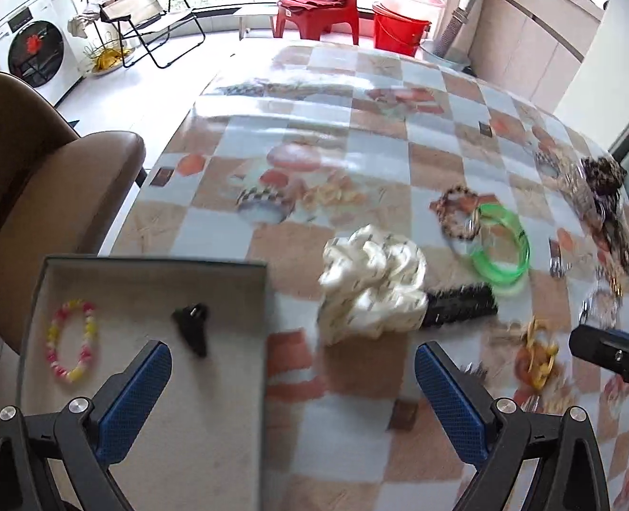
range to the worktop located at 337,457:
16.5 cm
the pale floor located at 175,75 depth value:
128.5 cm
estimated depth of the point at 316,219:
24.5 cm
the point at 487,270 depth estimate:
23.0 cm
distance camera to the point at 518,368:
19.4 cm
closer one (the point at 200,47, the point at 168,342):
the point at 168,342
the point at 503,352 depth value:
20.0 cm
estimated depth of the point at 90,393:
16.2 cm
